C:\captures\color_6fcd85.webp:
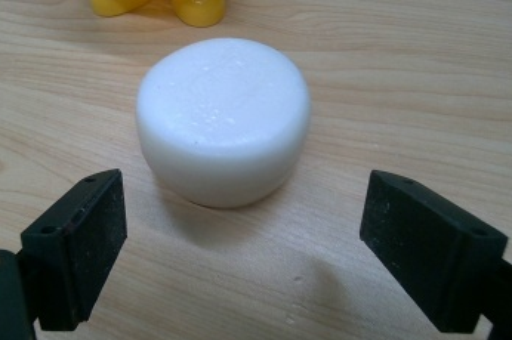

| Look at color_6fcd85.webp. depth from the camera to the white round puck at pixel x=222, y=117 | 10.7 centimeters |
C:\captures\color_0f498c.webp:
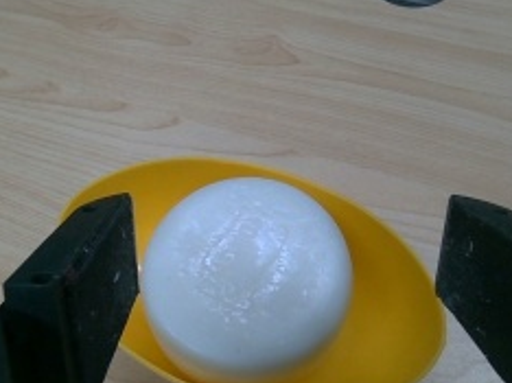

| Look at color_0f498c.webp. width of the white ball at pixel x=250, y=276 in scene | 6.2 centimeters |
